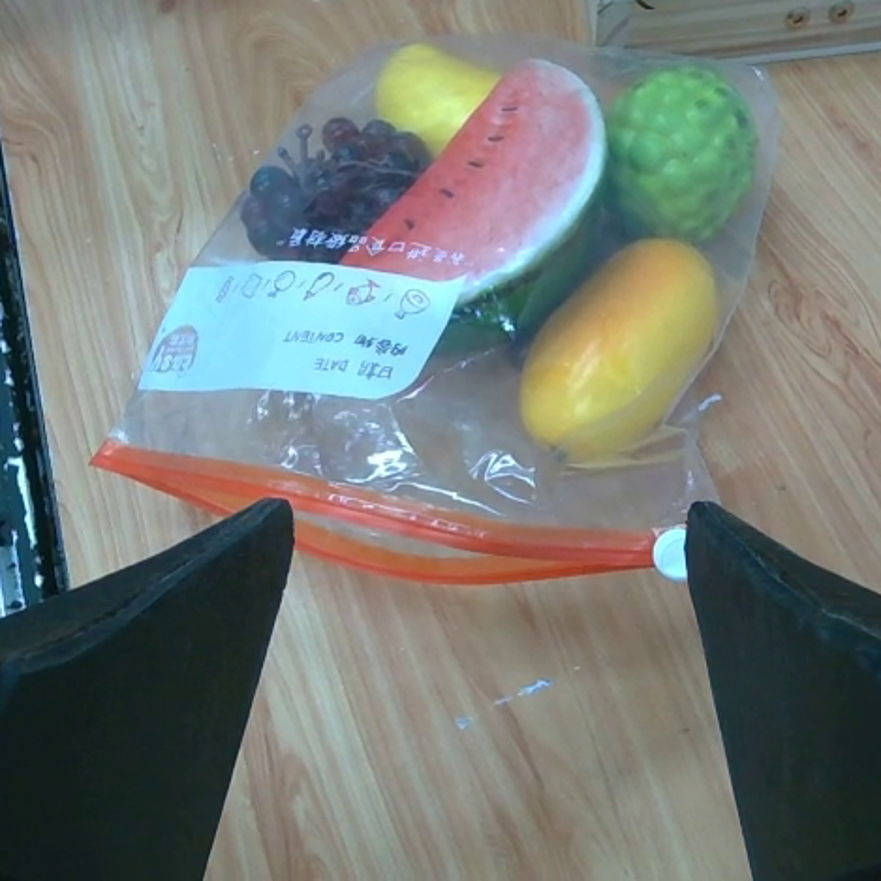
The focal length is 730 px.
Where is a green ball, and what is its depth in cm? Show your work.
Position in the image: (682, 149)
Opposite edges: (683, 68), (683, 239)
Span in the image = 239 - 68 = 171 px
True span ≈ 7.4 cm
Distance from the camera = focal length * true span / span in the image = 730 * 7.4 / 171 = 31.6 cm
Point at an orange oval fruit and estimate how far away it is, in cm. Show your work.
Position in the image: (620, 346)
Opposite edges: (569, 298), (674, 403)
Span in the image = sqrt((674 - 569)^2 + (403 - 298)^2) = 148 px
True span ≈ 6.0 cm
Distance from the camera = focal length * true span / span in the image = 730 * 6.0 / 148 = 29.6 cm
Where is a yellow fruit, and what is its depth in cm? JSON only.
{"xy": [425, 89], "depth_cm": 34.3}
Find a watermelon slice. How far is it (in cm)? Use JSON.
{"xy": [494, 168], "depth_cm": 29.1}
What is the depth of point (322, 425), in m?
0.24
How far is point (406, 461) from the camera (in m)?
0.23
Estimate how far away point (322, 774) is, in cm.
29.2
